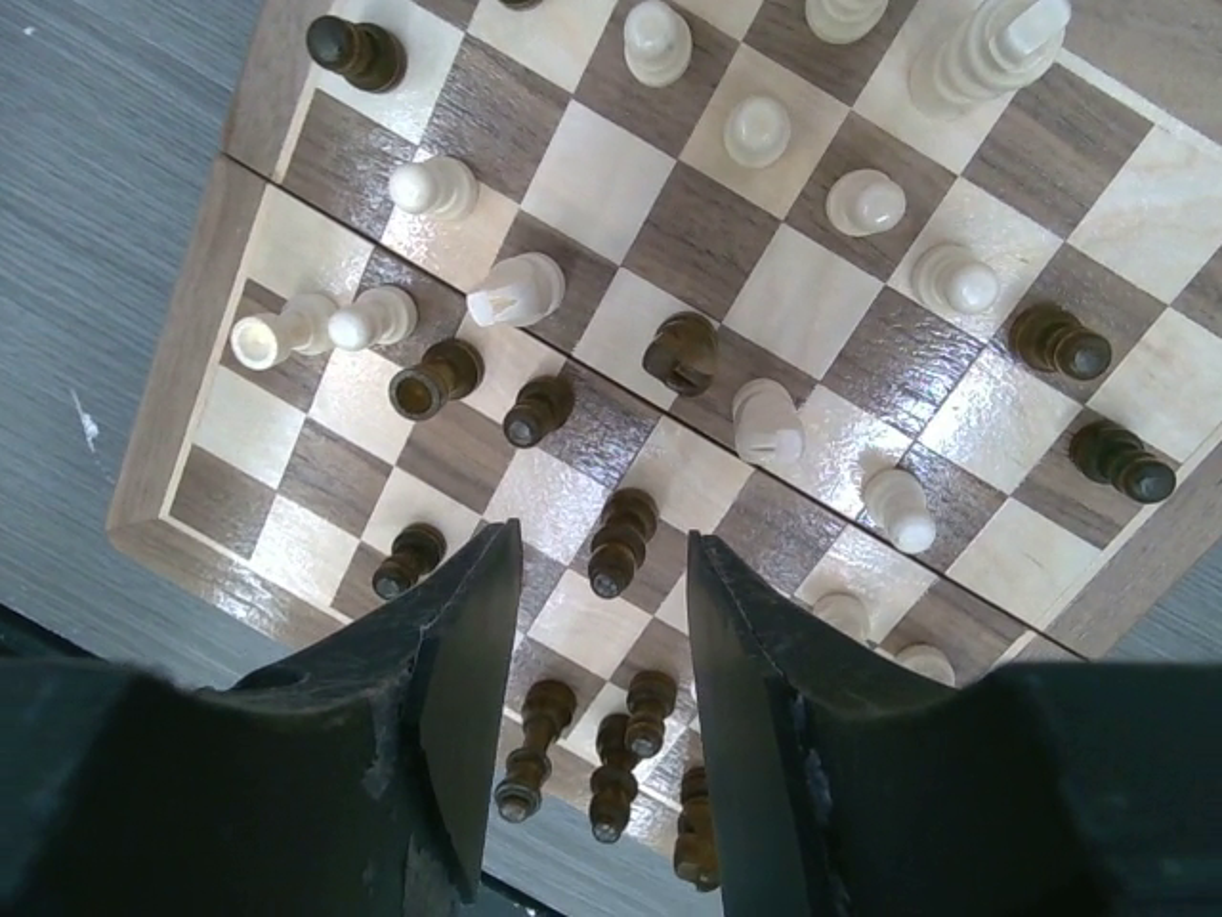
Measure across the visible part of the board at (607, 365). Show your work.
Actual span ≈ 27.6 cm
Edge pixels: (197, 241), (1152, 530)
Span in pixels = √((1152 - 197)² + (530 - 241)²) = 998 px
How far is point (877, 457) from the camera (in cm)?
20.3
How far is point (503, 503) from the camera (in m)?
0.225
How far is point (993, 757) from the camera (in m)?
0.037
